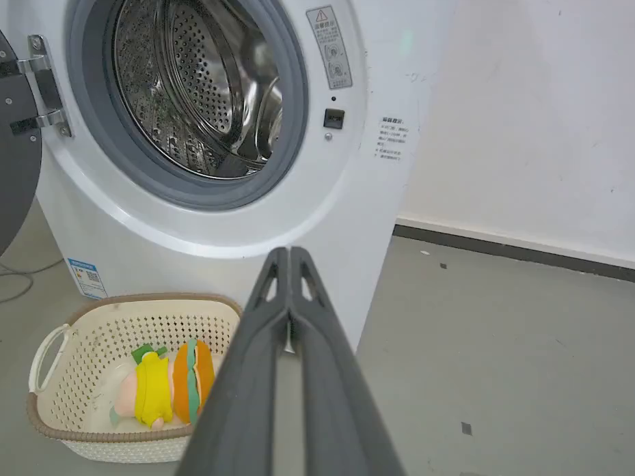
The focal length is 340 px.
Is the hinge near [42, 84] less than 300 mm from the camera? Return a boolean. False
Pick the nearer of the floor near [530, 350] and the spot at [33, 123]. The spot at [33, 123]
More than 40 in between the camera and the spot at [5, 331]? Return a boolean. False
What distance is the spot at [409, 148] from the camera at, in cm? ~38 cm
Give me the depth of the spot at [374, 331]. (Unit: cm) ~75 cm
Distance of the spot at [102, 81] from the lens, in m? ~0.46 m
